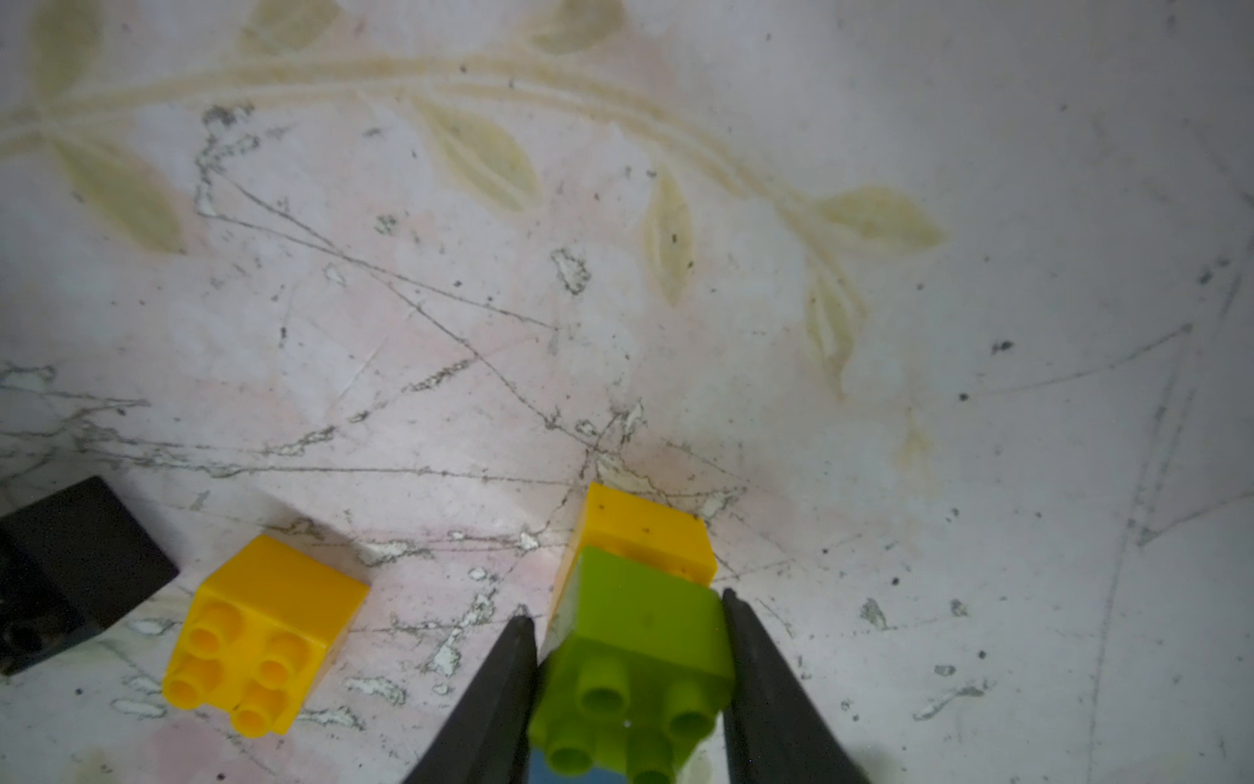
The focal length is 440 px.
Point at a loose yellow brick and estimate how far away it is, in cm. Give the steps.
Location: (265, 631)
Edges: (191, 605), (319, 670)
Apparent span = √((319 - 191)² + (670 - 605)²) = 144 px
Real span ≈ 3.1 cm
Distance from the camera = focal length · real span / apparent span = 440 · 3.1 / 144 = 9.5 cm
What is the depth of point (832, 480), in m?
0.114
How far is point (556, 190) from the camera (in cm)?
9.5
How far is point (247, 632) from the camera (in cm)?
10.2
